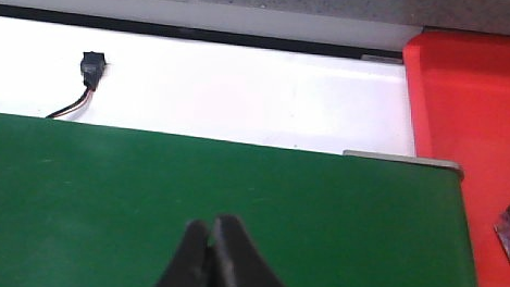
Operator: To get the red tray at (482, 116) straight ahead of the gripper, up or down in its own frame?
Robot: Down.
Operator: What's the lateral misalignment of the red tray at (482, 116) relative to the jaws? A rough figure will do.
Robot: 24 cm to the right.
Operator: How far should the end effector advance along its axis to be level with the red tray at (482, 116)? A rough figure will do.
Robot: Approximately 35 cm.
